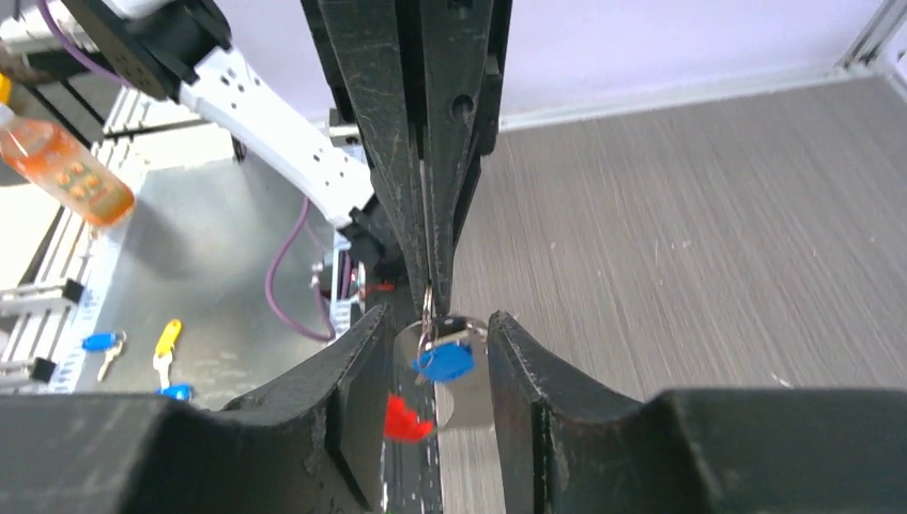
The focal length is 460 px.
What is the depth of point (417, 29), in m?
0.147
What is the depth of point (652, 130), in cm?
68.4
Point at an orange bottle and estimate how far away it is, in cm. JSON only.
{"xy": [64, 161], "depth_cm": 61.4}
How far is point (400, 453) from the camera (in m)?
0.498
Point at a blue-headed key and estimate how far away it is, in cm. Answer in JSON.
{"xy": [444, 362], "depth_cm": 19.2}
